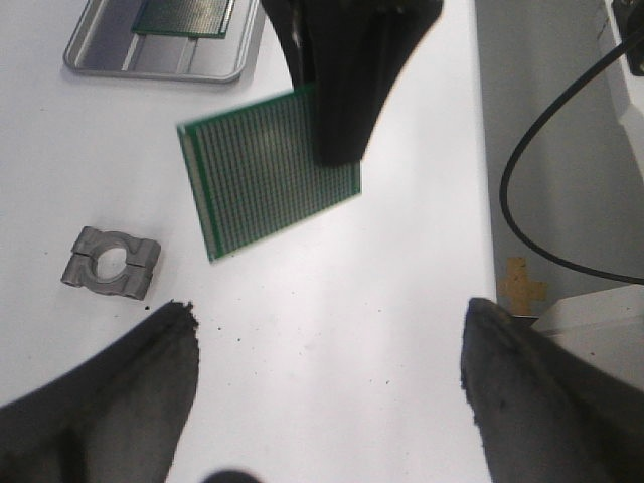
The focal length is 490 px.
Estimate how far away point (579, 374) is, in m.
0.079
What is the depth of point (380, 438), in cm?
27.1
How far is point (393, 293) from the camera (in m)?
0.307
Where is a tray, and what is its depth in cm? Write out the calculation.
Pixel: (152, 68)
Edges: (70, 41), (259, 41)
Apparent span = 259 − 70 = 189 px
True span ≈ 15.2 cm
Depth = focal length × true span ÷ apparent span = 490 × 15.2 ÷ 189 = 39.4 cm
